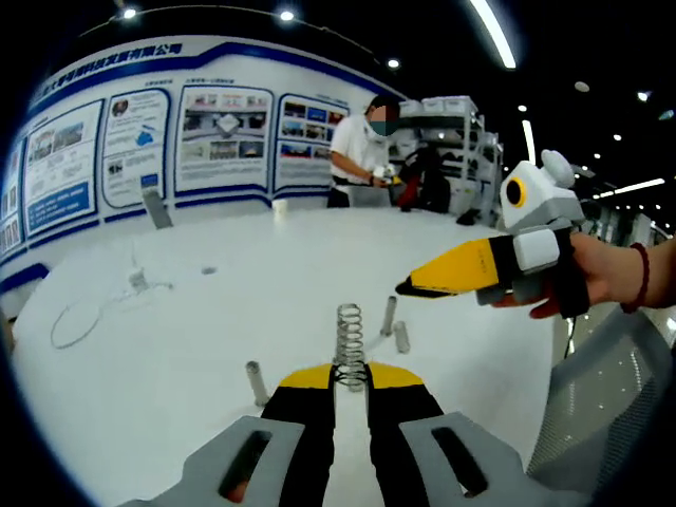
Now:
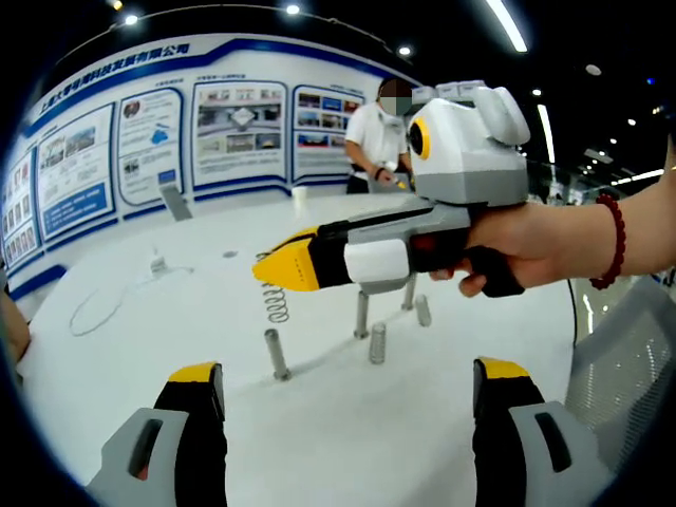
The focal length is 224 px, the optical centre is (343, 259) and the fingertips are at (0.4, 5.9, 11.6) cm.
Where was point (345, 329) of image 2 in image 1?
[324, 355]
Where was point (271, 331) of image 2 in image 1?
[253, 363]
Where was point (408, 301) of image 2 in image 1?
[387, 327]
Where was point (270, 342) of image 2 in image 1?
[252, 374]
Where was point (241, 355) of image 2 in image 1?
[221, 382]
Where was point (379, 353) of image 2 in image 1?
[358, 381]
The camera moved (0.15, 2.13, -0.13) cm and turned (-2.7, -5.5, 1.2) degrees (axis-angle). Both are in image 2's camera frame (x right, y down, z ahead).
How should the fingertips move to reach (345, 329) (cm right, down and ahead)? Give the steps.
Match in image 1: (324, 355)
Lens distortion: too large to triangulate
Estimated depth ≈ 25.7 cm
Right of the camera ≈ 0.2 cm
Down from the camera ≈ 8.3 cm
Offset = (right, down, depth) − fingertips = (0.2, 8.3, 25.7) − (0.4, 5.9, 11.6) = (-0.2, 2.4, 14.1) cm
Would closing now pinch that exact spot? no
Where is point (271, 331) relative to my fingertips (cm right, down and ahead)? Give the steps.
Match in image 1: (253, 363)
Lens distortion: too large to triangulate
Estimated depth ≈ 16.7 cm
Right of the camera ≈ -5.8 cm
Down from the camera ≈ 5.8 cm
Offset = (right, down, depth) − fingertips = (-5.8, 5.8, 16.7) − (0.4, 5.9, 11.6) = (-6.2, -0.1, 5.1) cm
Would closing now pinch that exact spot? no
